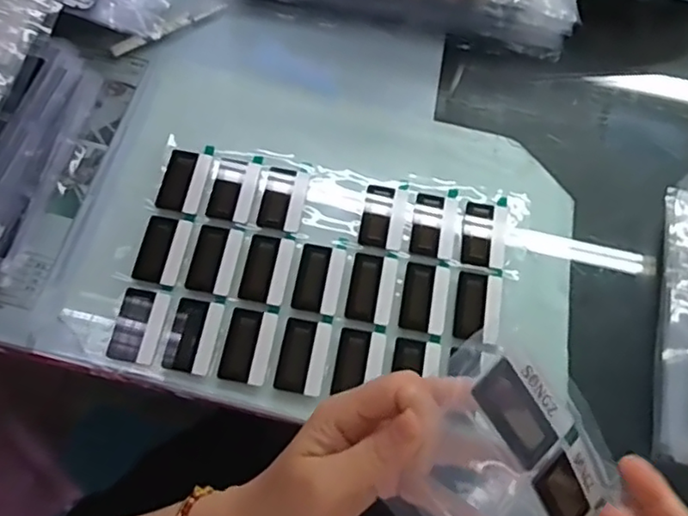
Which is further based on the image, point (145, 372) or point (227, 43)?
point (227, 43)

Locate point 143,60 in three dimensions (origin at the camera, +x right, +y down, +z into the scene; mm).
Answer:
(-178, -175, 551)

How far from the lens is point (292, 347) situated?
45.9cm

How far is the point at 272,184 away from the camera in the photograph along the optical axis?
1.650ft

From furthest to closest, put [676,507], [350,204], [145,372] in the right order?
[350,204] > [145,372] > [676,507]

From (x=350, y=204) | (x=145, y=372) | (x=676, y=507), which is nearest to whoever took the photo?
(x=676, y=507)

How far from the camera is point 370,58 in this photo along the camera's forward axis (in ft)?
1.859

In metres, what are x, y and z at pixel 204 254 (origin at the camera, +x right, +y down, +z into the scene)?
(-0.108, -0.002, 0.481)

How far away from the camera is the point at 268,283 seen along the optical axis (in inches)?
18.64

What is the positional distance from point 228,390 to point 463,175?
0.255 m

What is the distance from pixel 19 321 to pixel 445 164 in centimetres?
35.7

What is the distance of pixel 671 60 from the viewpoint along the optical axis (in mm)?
717

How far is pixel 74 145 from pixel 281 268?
7.78 inches

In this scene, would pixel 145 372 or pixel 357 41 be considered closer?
pixel 145 372

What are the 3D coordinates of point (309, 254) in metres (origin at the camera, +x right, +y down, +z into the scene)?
(-0.027, -0.002, 0.484)

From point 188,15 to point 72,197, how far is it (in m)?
0.201

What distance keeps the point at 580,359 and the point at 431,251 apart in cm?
13.9

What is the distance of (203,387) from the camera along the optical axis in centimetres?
44.6

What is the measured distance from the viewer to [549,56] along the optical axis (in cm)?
55.9

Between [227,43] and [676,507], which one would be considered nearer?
[676,507]

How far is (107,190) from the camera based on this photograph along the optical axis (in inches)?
19.88

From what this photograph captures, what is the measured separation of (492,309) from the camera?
0.476m

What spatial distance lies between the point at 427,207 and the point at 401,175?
40mm
